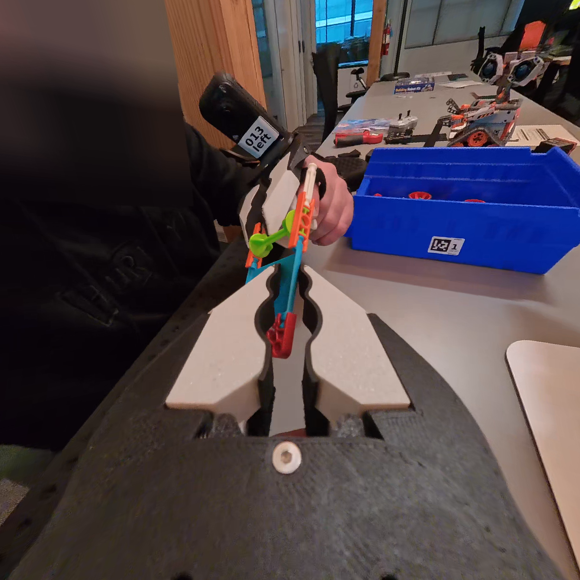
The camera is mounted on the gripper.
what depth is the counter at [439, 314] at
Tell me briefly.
Estimated at 31.0 centimetres.
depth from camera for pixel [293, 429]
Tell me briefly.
It's about 23.6 centimetres away.
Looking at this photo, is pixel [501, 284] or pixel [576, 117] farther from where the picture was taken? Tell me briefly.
It would be pixel [576, 117].
